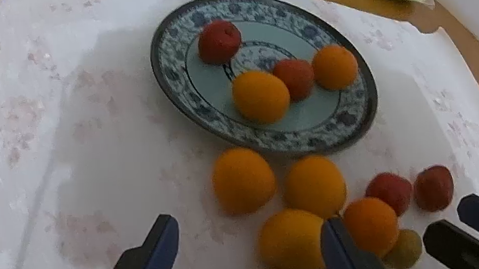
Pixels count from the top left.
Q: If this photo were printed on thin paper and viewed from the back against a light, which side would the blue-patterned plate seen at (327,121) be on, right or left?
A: Left.
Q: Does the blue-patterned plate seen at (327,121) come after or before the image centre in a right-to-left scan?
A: Before.
